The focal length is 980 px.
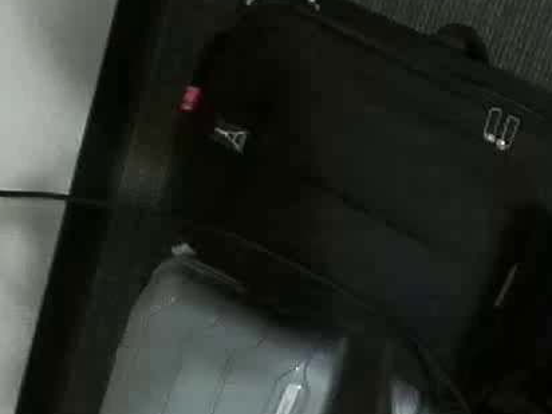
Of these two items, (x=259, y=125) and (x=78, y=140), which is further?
(x=78, y=140)

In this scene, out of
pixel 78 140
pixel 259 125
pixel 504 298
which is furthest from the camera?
pixel 78 140

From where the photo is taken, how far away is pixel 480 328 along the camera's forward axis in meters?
1.054

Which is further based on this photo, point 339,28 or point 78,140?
point 78,140

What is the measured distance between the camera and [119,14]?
1415mm

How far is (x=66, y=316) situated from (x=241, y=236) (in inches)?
18.75

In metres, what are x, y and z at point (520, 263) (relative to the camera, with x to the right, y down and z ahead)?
(0.259, 0.059, 1.021)

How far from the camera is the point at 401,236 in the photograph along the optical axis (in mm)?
1067

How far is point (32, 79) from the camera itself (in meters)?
1.301

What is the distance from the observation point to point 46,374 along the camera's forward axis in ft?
5.063

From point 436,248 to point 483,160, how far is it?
110 millimetres

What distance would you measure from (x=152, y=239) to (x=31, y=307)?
0.633 feet

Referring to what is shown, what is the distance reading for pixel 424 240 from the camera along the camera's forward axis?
3.462 feet

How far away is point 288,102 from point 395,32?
0.460 ft

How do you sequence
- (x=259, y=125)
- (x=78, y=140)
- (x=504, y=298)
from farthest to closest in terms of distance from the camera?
(x=78, y=140) → (x=259, y=125) → (x=504, y=298)

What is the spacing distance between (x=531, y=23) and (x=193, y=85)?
0.422 m

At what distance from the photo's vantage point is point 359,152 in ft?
3.527

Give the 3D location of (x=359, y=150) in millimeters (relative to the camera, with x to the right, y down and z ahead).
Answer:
(92, -61, 1075)

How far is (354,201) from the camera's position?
1.085 meters

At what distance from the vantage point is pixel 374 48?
107.6cm

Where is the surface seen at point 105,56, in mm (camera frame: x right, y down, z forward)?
(-222, -201, 1425)

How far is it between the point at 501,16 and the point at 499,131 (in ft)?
0.937
